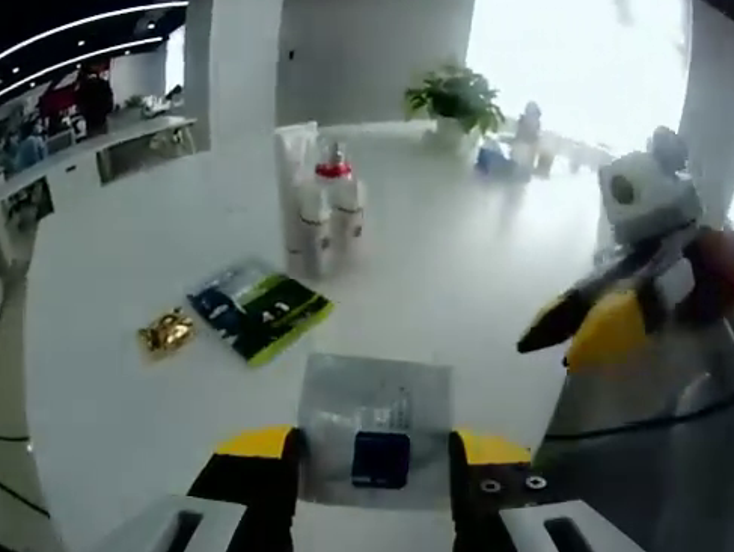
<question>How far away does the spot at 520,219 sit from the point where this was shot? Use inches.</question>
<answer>25 inches.</answer>
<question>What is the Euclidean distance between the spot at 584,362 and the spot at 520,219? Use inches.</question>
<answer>23 inches.</answer>
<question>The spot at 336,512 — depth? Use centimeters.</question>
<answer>18 centimeters.</answer>
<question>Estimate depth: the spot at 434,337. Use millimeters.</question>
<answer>330 millimeters.</answer>
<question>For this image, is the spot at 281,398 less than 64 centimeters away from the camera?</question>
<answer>Yep.</answer>
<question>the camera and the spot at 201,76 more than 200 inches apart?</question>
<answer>Nope.</answer>
